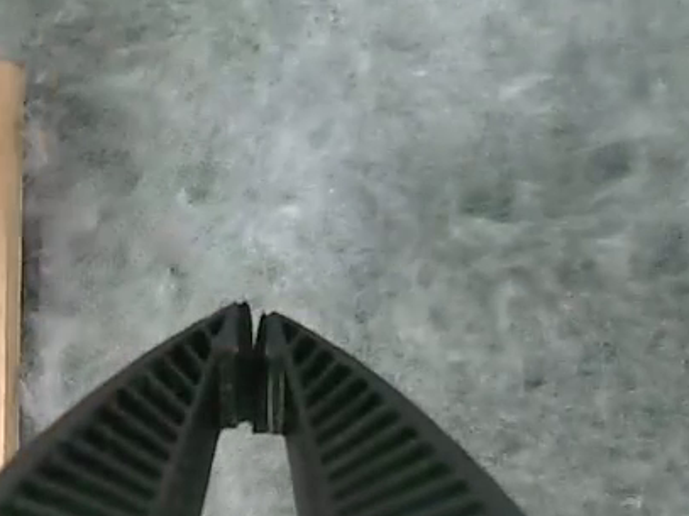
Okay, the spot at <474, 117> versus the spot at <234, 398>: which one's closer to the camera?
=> The spot at <474, 117> and the spot at <234, 398> differ in depth, and the closer of them is the spot at <234, 398>.
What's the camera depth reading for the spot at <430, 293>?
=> The camera sees the spot at <430, 293> at a depth of 195 mm.
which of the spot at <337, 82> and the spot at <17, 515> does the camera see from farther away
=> Of the spot at <337, 82> and the spot at <17, 515>, the camera is farther from the spot at <337, 82>.
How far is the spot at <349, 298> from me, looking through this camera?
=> The estimated depth of the spot at <349, 298> from the camera is 194 mm.
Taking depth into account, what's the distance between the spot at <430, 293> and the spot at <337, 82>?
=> From the spot at <430, 293> to the spot at <337, 82> it is 59 mm.
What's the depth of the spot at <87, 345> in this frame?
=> From the lens, the spot at <87, 345> is about 189 mm away.
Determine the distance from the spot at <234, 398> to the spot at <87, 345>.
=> The distance separating the spot at <234, 398> and the spot at <87, 345> is roughly 86 mm.
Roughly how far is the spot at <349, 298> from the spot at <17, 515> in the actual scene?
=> A straight line from the spot at <349, 298> to the spot at <17, 515> would be 118 mm long.
